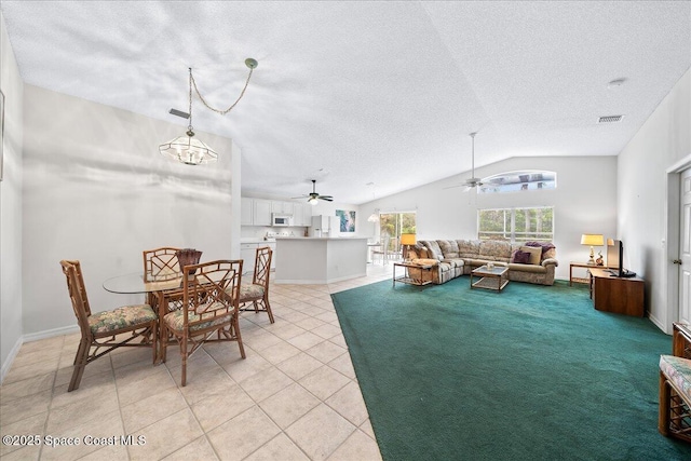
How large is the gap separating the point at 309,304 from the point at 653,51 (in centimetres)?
473

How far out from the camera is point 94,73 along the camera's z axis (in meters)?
2.54

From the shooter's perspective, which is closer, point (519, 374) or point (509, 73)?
point (519, 374)

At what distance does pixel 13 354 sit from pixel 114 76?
9.21ft

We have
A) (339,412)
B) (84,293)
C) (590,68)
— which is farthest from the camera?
(590,68)

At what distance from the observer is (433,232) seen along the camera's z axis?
8.48 metres

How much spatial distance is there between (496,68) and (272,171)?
4.55 meters

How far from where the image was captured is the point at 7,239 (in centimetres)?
218

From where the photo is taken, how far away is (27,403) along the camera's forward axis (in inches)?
68.5

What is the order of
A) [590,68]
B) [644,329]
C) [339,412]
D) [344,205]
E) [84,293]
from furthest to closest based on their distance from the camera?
[344,205] > [644,329] > [590,68] > [84,293] > [339,412]

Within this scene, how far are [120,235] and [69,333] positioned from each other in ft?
3.87

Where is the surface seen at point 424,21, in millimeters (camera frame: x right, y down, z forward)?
(720, -1900, 2293)

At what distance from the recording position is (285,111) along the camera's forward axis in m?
3.62

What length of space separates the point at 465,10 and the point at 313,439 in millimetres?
3337

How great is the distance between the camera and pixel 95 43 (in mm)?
2172

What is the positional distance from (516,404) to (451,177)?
7265 millimetres

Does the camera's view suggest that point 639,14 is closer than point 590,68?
Yes

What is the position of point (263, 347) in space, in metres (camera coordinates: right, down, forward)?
(-0.84, 1.20, 2.59)

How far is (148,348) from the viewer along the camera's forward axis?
2.58 m

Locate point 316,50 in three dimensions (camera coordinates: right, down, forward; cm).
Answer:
(-28, -179, 251)

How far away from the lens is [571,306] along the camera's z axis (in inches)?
159

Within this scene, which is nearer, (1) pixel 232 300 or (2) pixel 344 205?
(1) pixel 232 300

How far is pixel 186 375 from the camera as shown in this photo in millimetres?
2031
